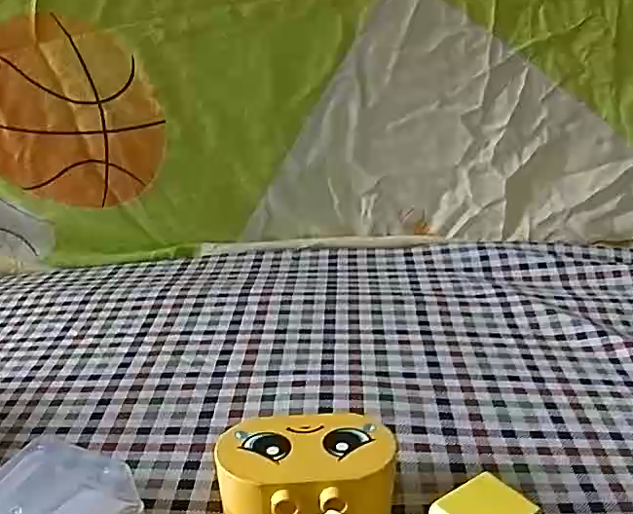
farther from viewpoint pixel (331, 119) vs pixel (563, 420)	pixel (331, 119)
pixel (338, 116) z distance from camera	42.9 cm
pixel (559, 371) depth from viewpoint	30.1 cm
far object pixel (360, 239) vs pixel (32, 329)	pixel (360, 239)
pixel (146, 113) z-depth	41.2 cm
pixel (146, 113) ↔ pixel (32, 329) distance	16.9 cm
